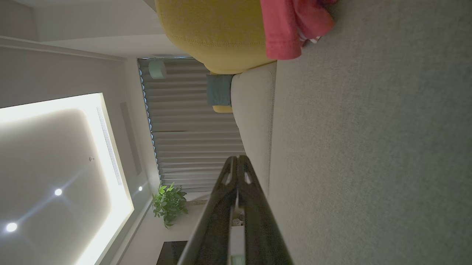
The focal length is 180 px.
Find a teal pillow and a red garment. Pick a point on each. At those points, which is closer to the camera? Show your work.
Teal pillow: pixel (217, 96), depth ≈ 279.5 cm
Red garment: pixel (289, 15), depth ≈ 16.2 cm
Compare the depths: 16.2 < 279.5
Closer to the camera: red garment
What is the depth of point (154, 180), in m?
4.262
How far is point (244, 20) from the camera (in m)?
0.461
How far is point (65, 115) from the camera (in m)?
2.303
